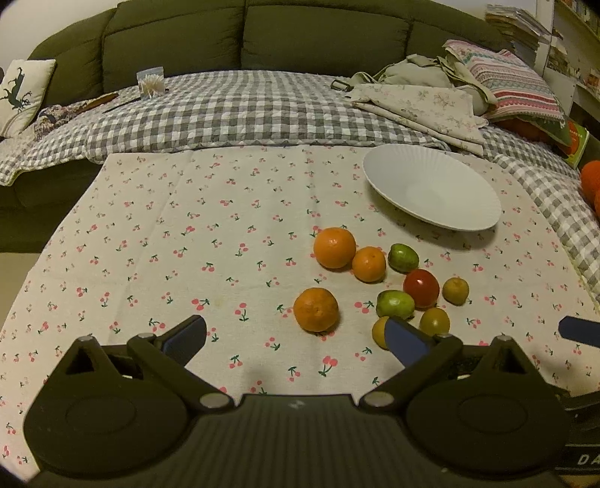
Query: The red tomato at (422, 285) is where the orange at (315, 307) has to end up. Which way does it move, left or right?
Result: Right.
Query: Regarding the picture, is the orange at (315, 307) down or up from the cloth at (211, 232)?
Result: Down.
Query: Is the orange at (315, 307) farther from or closer to the camera than the cloth at (211, 232)? State which.
Result: Closer.
Query: Is the cloth at (211, 232) to the right of the orange at (315, 307) or to the left of it, in the image?
Result: Left.
